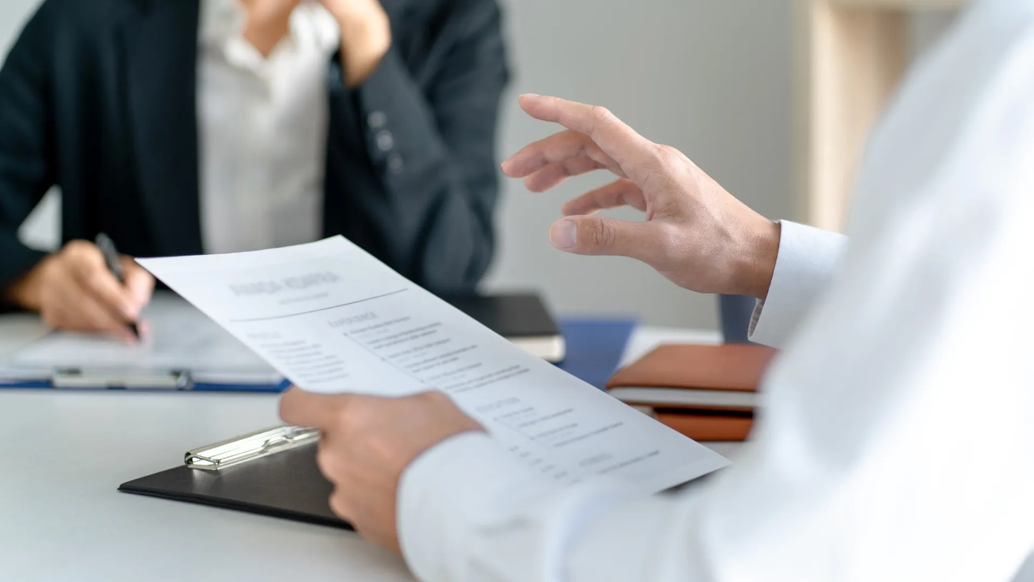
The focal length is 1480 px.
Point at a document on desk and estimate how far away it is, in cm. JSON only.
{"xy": [420, 353], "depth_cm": 78.6}
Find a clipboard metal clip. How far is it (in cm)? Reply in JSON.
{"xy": [249, 448], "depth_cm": 84.6}
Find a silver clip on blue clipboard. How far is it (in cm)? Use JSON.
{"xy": [120, 380], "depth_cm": 105.1}
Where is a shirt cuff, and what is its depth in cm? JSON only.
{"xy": [795, 281], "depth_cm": 89.5}
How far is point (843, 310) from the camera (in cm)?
60.2
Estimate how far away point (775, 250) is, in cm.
90.4
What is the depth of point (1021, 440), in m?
0.613
